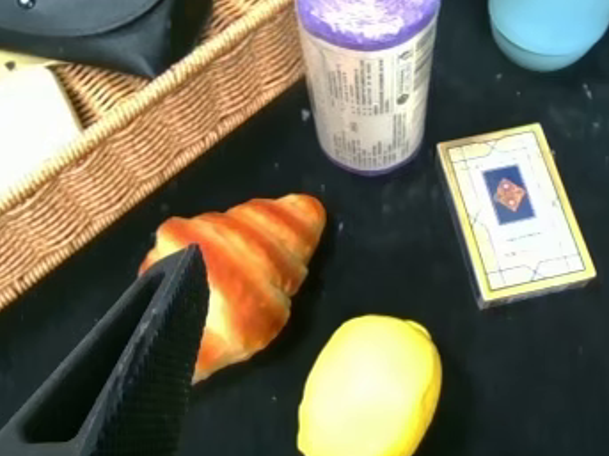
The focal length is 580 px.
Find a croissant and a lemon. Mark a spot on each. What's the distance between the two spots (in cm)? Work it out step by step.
Croissant: pixel (260, 238), depth ≈ 29.0 cm
Lemon: pixel (373, 382), depth ≈ 24.6 cm
Gap across the image ≈ 8.6 cm
Depth gap = 29.0 - 24.6 = 4.4 cm
Straight-line distance = sqrt(gap across the image^2 + depth gap^2) = sqrt(8.6^2 + 4.4^2) = 9.7 cm
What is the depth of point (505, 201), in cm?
31.6
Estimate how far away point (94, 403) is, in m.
0.08
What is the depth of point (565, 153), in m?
0.34
